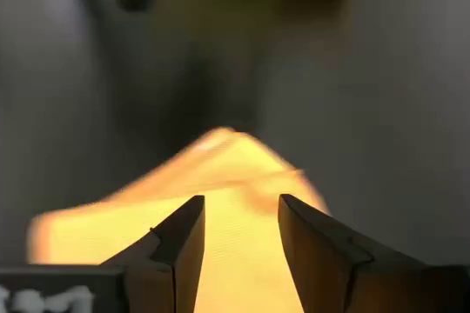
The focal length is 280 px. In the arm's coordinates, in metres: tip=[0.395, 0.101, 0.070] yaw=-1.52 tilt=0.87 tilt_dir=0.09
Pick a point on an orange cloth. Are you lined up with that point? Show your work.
Orange cloth: pixel (226, 169)
Spot straight below the gripper: (236, 245)
Error right in the image ≈ -0.005 m
Error up in the image ≈ 0.049 m
Image right, in the arm's axes = (cos(yaw), sin(yaw)) = (cos(-1.52), sin(-1.52)) = (0.051, -0.999)
Image up, in the arm's axes = (-sin(yaw), cos(yaw)) = (0.999, 0.051)
Move = error right · image right + error up · image up = -0.005 · (0.051, -0.999) + 0.049 · (0.999, 0.051) = (0.049, 0.007) m
Target = tip + move = (0.395, 0.101) + (0.049, 0.007) = (0.444, 0.108) m
Distance to move = √(0.049² + 0.007²) = 0.049 m
Lined up (within 0.02 m)? 0.049 ≥ 0.02, so no
